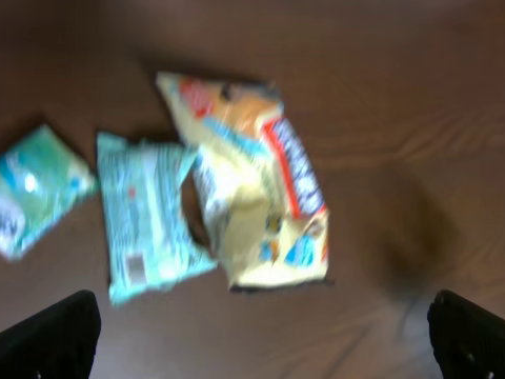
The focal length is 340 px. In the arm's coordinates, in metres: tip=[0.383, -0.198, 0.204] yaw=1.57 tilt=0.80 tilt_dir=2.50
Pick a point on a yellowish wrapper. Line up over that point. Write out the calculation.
Yellowish wrapper: pixel (262, 200)
Going straight down, the gripper lands at: (128, 267)
Error right in the image ≈ 0.100 m
Error up in the image ≈ 0.054 m
Image right, in the arm's axes = (cos(yaw), sin(yaw)) = (cos(1.57), sin(1.57)) = (0.001, 1.000)
Image up, in the arm's axes = (-sin(yaw), cos(yaw)) = (-1.000, 0.001)
Move = error right × image right + error up × image up = 0.100 × (0.001, 1.000) + 0.054 × (-1.000, 0.001) = (-0.054, 0.100) m
New position = tip + move = (0.383, -0.198) + (-0.054, 0.100) = (0.329, -0.098) m
Length of the move = √((-0.054)² + 0.100²) = 0.114 m
Lined up before moving (within 0.02 m)? 0.114 ≥ 0.02, so no
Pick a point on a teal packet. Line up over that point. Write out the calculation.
Teal packet: pixel (14, 199)
Going straight down, the gripper lands at: (128, 267)
Error right in the image ≈ -0.074 m
Error up in the image ≈ 0.045 m
Image right, in the arm's axes = (cos(yaw), sin(yaw)) = (cos(1.57), sin(1.57)) = (0.001, 1.000)
Image up, in the arm's axes = (-sin(yaw), cos(yaw)) = (-1.000, 0.001)
Move = error right × image right + error up × image up = -0.074 × (0.001, 1.000) + 0.045 × (-1.000, 0.001) = (-0.045, -0.074) m
New position = tip + move = (0.383, -0.198) + (-0.045, -0.074) = (0.338, -0.272) m
Length of the move = √((-0.045)² + (-0.074)²) = 0.087 m
Lined up before moving (within 0.02 m)? 0.087 ≥ 0.02, so no
